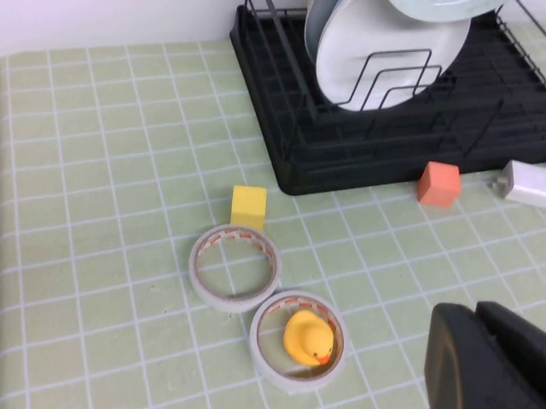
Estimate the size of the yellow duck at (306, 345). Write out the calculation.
Physical span ≈ 4.8 cm
Edges: (302, 364), (315, 314)
Span in the image = √((315 - 302)² + (364 - 314)²) = 52 px
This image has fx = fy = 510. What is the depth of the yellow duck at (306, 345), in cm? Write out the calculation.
Depth = focal length · physical span / span in the image = 510 · 4.8 / 52 = 47.1 cm
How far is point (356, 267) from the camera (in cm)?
55.4
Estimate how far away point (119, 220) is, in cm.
55.5
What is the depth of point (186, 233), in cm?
55.4
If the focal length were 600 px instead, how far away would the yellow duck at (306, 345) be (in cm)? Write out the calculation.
Depth = focal length · physical span / span in the image = 600 · 4.8 / 52 = 55.4 cm
